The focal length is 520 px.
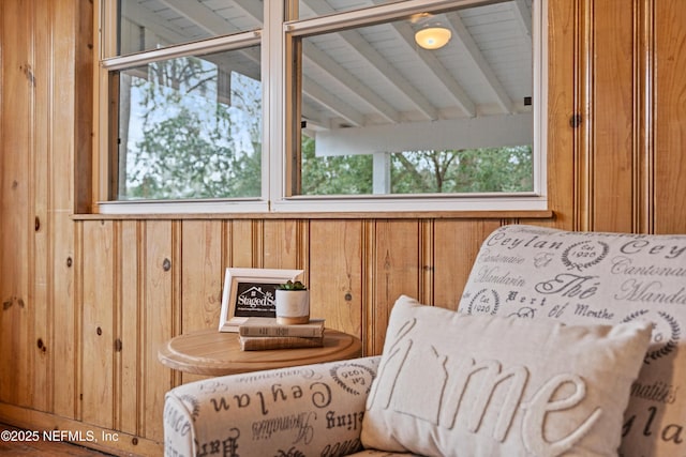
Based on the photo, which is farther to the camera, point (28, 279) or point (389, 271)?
point (28, 279)

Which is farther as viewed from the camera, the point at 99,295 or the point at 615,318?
the point at 99,295

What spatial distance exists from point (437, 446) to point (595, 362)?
1.02 feet

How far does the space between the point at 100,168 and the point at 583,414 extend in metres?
2.14

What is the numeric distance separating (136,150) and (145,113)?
0.54 ft

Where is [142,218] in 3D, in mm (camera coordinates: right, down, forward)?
(-806, -39, 2066)

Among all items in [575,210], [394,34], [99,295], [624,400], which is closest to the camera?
[624,400]

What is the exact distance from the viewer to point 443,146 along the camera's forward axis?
1.68 metres

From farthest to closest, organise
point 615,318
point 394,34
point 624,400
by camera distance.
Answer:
point 394,34, point 615,318, point 624,400

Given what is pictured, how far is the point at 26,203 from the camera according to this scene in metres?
2.35

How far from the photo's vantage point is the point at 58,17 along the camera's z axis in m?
2.26

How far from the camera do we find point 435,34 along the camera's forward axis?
5.55ft

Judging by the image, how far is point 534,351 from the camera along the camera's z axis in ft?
2.89

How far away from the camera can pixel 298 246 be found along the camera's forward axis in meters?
1.80

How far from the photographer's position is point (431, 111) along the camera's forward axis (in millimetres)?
1669

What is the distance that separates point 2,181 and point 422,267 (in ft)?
6.71

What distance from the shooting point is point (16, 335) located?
7.82 feet

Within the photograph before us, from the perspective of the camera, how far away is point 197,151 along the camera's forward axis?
6.91 ft

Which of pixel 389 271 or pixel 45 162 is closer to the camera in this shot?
pixel 389 271

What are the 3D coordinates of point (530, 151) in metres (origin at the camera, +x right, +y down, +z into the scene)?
(0.57, -0.23, 1.57)

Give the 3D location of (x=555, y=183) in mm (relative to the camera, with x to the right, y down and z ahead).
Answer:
(612, -129, 1480)

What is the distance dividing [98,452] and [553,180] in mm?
2032

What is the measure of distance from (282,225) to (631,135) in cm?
111
